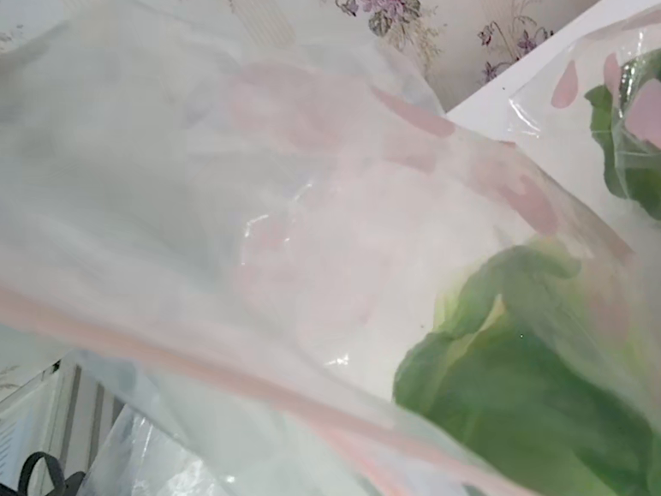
Operator: I need to know: is the point at (x=524, y=9) over 1000 millimetres from the camera?
Robot: No
Operator: The point at (x=542, y=21) — depth?
Robot: About 665 millimetres
Operator: What is the distance between the camera and the point at (x=328, y=6)?
Robot: About 624 millimetres
Operator: Is the point at (x=35, y=493) nearer than 1000 millimetres to the camera or not?
Robot: Yes
Operator: Compute the depth of the point at (x=71, y=421) in camera coordinates.
Robot: About 580 millimetres
Operator: What's the distance to the point at (x=205, y=29) from the camera position?
Robot: About 615 millimetres
Operator: Roughly how far is the point at (x=542, y=21) from the point at (x=71, y=421) in the actual scene?
Robot: About 620 millimetres
Operator: Where along the depth axis is the point at (x=525, y=40), counting from the camera?
Robot: About 669 millimetres
